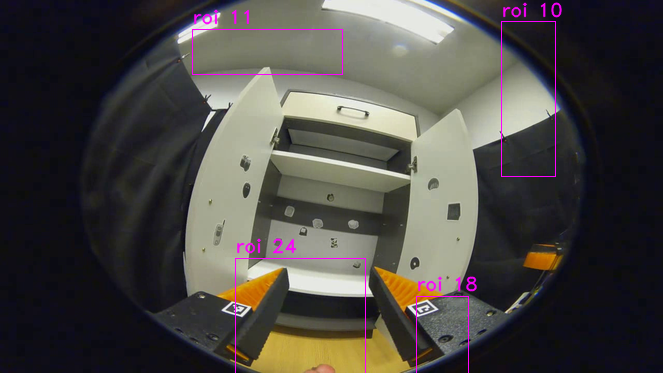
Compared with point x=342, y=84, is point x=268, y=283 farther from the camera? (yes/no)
no
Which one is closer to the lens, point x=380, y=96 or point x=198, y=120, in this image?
point x=198, y=120
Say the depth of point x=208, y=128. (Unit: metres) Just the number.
0.610
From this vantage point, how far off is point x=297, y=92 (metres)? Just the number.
0.330
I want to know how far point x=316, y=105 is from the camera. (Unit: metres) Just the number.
0.328
